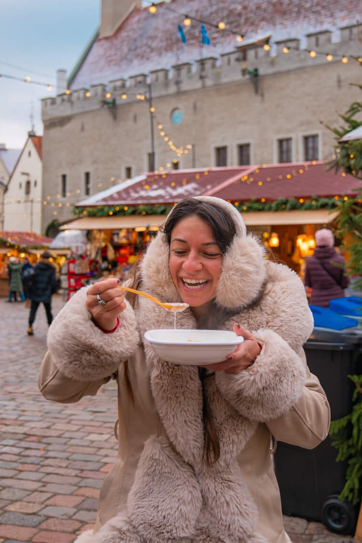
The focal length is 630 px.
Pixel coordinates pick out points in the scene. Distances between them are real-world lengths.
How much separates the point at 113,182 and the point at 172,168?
4.19 meters

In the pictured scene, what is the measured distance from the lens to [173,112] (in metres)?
29.2

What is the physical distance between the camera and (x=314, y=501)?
3.98m

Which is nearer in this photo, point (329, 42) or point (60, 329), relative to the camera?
point (60, 329)

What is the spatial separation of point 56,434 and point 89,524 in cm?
206

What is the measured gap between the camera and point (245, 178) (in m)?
15.5

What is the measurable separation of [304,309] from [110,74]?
111 feet

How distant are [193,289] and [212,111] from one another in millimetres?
27031

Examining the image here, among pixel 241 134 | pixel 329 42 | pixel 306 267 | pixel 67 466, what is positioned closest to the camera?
pixel 67 466

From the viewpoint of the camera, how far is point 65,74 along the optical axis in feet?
123

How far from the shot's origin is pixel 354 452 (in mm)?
3790

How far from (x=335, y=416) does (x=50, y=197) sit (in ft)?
111

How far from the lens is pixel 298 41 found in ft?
76.4

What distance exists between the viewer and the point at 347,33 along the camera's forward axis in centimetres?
2254

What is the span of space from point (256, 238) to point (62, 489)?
323 centimetres

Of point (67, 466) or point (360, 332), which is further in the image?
point (67, 466)

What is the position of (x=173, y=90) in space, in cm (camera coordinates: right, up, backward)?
(-33, 847, -2891)

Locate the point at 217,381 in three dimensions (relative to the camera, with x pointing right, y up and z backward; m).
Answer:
(0.09, -0.28, -1.68)

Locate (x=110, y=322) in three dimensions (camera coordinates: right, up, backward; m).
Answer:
(-0.18, -0.12, -1.62)

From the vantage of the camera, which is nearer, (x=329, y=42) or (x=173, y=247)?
(x=173, y=247)

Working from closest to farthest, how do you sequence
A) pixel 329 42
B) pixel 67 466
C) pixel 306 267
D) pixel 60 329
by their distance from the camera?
pixel 60 329
pixel 67 466
pixel 306 267
pixel 329 42

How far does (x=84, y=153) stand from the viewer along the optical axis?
3400cm

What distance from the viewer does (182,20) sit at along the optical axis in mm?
31435
